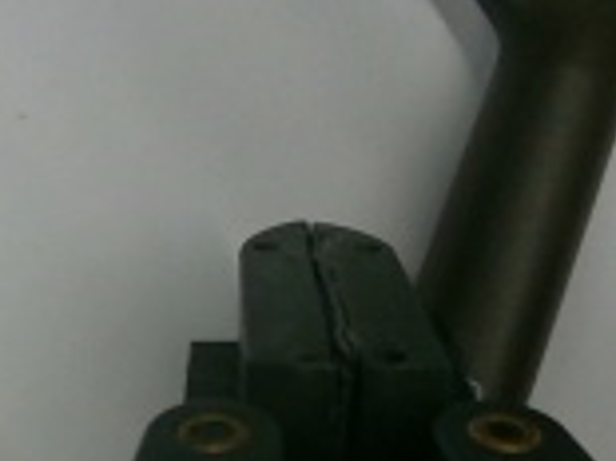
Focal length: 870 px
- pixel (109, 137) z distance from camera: 11.9 centimetres.
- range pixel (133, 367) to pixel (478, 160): 5.4 centimetres.
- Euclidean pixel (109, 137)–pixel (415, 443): 6.8 centimetres.
